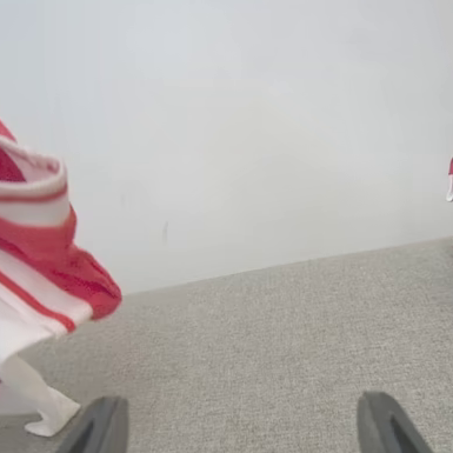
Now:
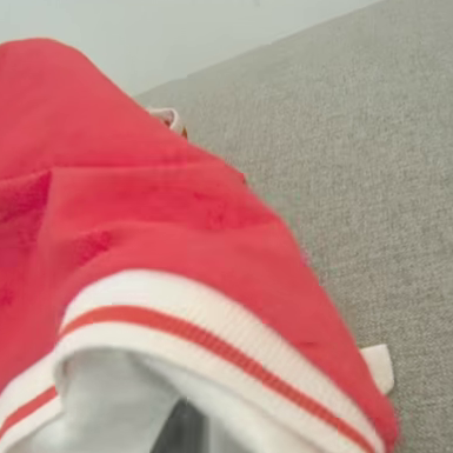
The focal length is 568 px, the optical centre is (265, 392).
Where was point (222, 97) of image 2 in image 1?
[116, 354]
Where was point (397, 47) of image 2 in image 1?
[272, 343]
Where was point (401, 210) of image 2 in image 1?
out of view
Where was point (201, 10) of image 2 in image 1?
[113, 232]
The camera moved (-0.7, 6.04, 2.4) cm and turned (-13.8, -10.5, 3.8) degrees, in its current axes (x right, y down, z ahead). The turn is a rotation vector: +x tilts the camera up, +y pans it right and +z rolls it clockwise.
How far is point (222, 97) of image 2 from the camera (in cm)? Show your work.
In image 1: (116, 354)
Lens distortion: small
Without the rotation = (116, 354) rotated by (13.8, 10.5, -3.8) degrees = (213, 222)
Parallax in y = 222 - 97 = 125 px
Pixels from centre = 222 - 392 = -170 px
Depth = (focal length · move down - pixels from centre · move ahead) / parallax = (568 · 6.04 - (-170) · 2.4) / 125 = (3430.72 - (-408)) / 125 = 3838.72 / 125 = 30.7 cm
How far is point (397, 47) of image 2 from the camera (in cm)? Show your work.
In image 1: (272, 343)
Lens distortion: small
Without the rotation = (272, 343) rotated by (13.8, 10.5, -3.8) degrees = (373, 193)
Parallax in y = 193 - 47 = 146 px
Pixels from centre = 193 - 392 = -199 px
Depth = (focal length · move down - pixels from centre · move ahead) / parallax = (568 · 6.04 - (-199) · 2.4) / 146 = (3430.72 - (-477.6)) / 146 = 3908.32 / 146 = 26.8 cm
